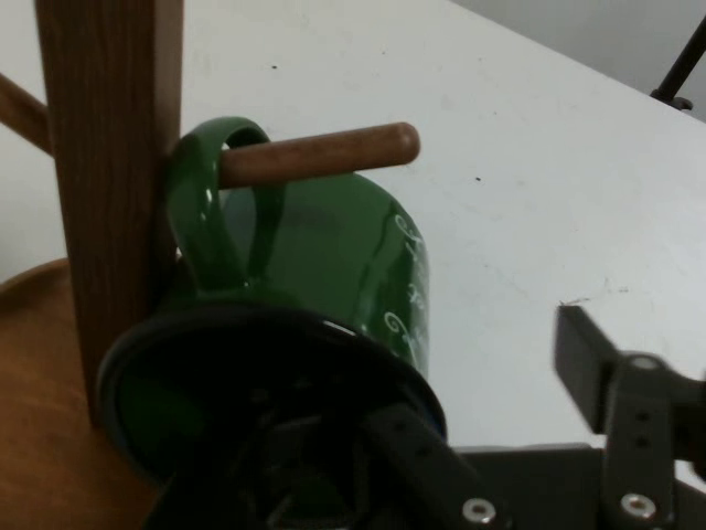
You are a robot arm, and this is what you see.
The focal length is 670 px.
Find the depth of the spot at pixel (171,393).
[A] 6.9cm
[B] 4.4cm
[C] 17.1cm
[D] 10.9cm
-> [C]
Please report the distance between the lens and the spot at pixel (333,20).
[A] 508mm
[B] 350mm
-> [A]
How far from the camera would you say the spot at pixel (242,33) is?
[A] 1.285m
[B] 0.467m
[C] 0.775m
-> [B]
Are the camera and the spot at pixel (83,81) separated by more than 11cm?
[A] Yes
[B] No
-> [A]
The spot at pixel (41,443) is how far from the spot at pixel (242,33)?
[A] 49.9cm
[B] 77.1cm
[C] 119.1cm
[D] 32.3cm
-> [D]
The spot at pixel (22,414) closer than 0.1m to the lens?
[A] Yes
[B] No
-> [B]
